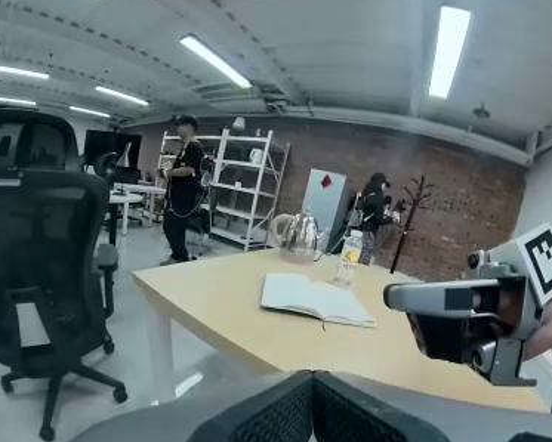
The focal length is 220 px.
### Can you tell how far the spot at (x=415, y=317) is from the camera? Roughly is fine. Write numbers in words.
seventeen centimetres

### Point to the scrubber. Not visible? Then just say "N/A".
N/A

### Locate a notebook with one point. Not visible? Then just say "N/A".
(x=317, y=299)

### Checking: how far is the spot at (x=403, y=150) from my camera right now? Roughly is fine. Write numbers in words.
three hundred nineteen centimetres

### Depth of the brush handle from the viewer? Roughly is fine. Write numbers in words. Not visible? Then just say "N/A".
N/A

